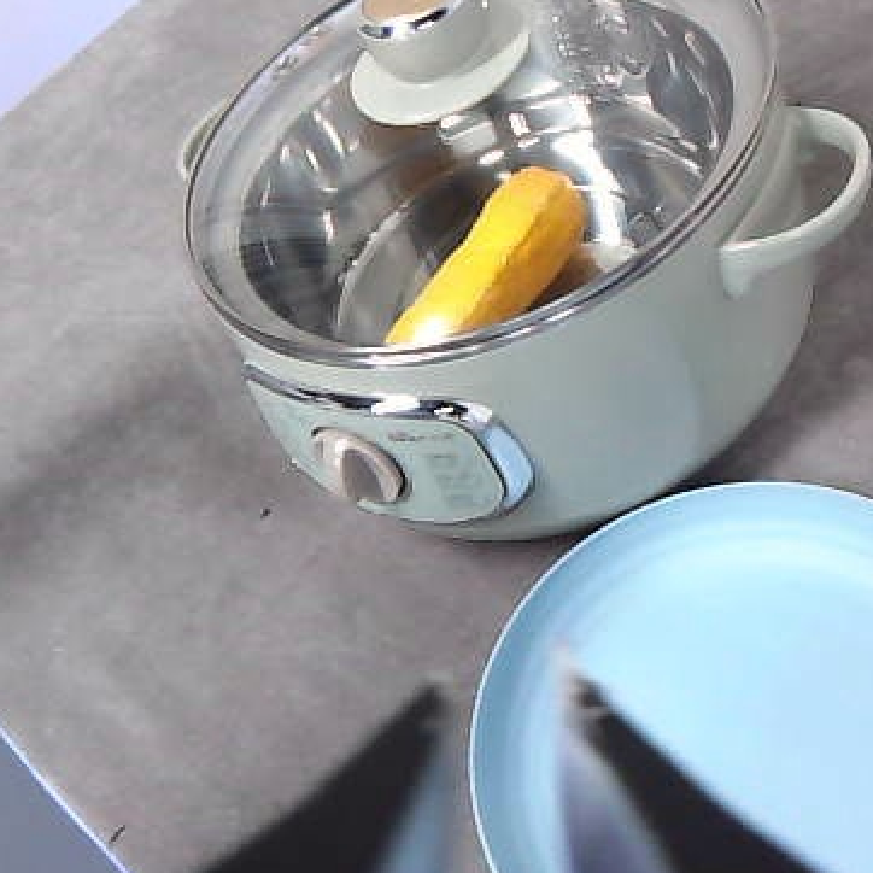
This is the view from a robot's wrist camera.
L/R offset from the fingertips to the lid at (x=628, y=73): right: 2 inches
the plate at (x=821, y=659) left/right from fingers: right: 4 inches
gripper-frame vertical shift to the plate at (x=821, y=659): down: 5 inches
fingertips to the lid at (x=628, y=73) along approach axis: 15 inches
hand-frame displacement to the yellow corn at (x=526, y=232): right: 0 inches, up: 0 inches, forward: 14 inches
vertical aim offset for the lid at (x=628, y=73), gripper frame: up: 3 inches
